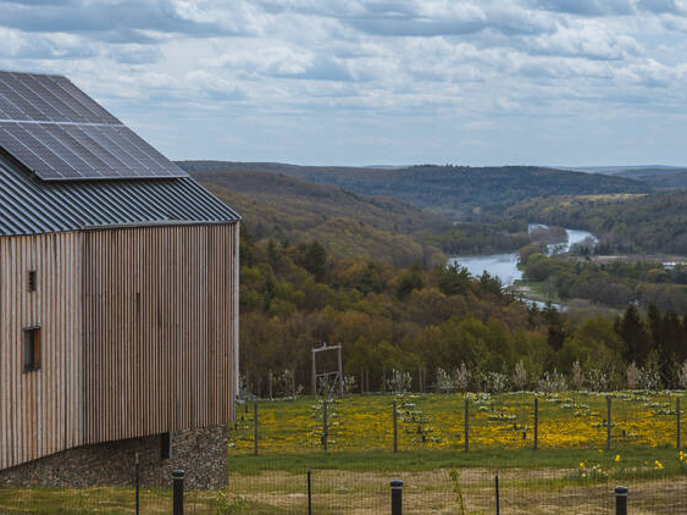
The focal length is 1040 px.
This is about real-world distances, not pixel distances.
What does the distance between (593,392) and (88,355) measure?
138ft

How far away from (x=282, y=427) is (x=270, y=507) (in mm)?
23784

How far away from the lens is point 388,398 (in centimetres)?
6089

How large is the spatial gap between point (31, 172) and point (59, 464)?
24.1 ft

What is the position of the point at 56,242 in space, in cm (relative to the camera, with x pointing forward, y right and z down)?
(2489, -687, -37)

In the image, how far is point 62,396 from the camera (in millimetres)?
25609

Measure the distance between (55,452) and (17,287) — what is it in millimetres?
4471

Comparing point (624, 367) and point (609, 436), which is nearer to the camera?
point (609, 436)

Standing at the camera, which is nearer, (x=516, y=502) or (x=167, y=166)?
(x=516, y=502)

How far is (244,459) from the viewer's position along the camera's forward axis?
3681cm

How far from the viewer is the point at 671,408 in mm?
47556

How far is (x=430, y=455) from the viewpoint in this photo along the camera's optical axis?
1418 inches

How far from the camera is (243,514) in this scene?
22.2m

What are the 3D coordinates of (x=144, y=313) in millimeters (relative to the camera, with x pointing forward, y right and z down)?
(27423, -5253, 1467)

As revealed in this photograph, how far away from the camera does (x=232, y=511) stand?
72.7ft

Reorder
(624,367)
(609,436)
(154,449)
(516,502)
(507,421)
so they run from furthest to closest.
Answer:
(624,367) > (507,421) > (609,436) > (154,449) > (516,502)

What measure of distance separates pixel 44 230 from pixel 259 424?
2630 centimetres

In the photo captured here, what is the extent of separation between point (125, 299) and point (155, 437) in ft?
14.3

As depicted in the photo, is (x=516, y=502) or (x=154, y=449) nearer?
(x=516, y=502)

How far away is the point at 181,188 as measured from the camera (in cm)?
3068

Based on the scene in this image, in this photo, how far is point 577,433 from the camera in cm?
4039

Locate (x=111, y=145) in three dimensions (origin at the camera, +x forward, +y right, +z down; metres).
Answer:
(30.51, -6.81, -3.28)

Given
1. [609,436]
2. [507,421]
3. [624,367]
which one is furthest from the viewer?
[624,367]
